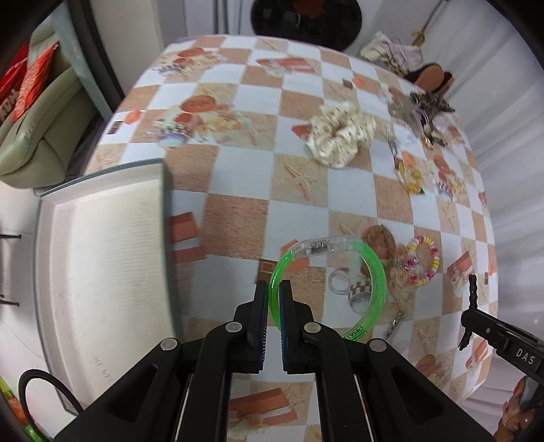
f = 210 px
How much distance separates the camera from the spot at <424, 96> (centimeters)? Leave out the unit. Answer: 30.0
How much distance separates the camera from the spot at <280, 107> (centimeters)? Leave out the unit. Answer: 25.3
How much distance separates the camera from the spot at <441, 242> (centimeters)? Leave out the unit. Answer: 24.3
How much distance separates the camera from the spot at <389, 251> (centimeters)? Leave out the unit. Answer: 22.4
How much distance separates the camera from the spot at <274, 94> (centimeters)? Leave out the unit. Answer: 25.9
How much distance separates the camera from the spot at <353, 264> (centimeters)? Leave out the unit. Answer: 21.4
